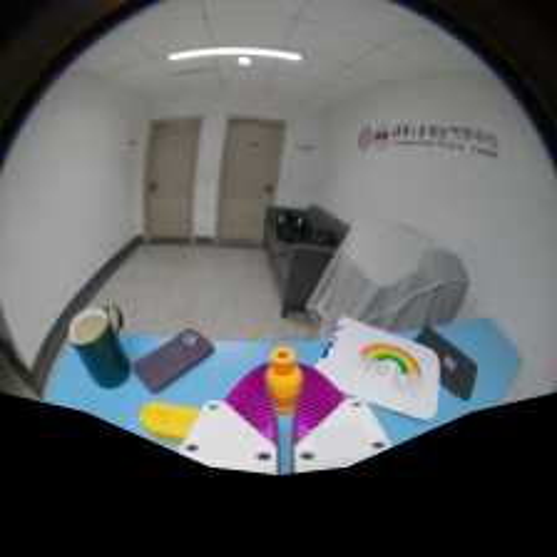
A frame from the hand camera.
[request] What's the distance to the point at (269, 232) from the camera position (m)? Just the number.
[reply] 2.78
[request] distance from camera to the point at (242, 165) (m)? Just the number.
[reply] 3.02
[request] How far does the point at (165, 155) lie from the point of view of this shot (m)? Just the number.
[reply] 2.67
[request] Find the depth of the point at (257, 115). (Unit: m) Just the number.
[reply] 2.62
